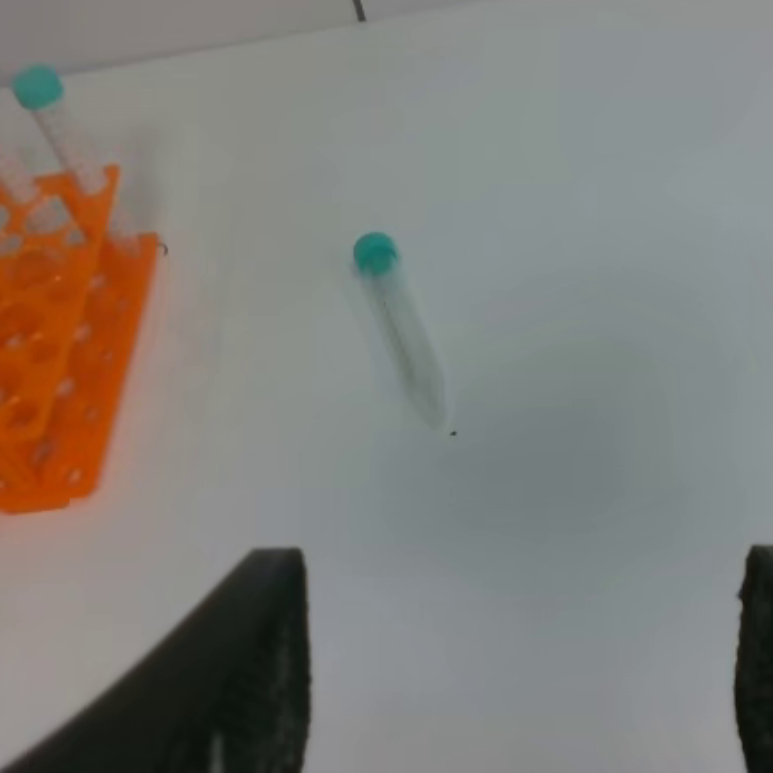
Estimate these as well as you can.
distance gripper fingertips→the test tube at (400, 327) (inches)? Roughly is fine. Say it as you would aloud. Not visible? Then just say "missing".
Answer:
sixteen inches
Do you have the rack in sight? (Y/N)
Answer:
Y
